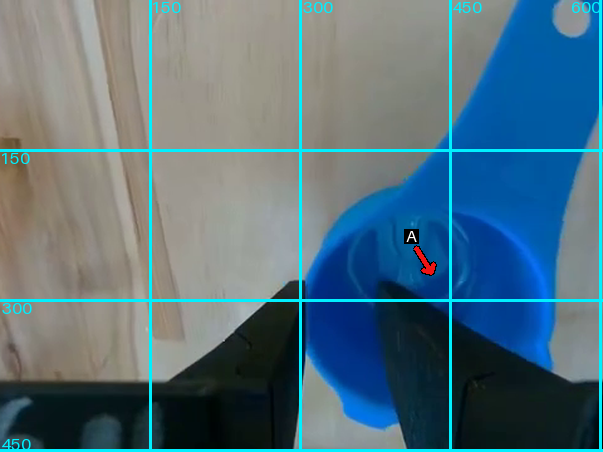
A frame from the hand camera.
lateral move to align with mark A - Right: 3.1cm
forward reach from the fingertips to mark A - 2.7cm
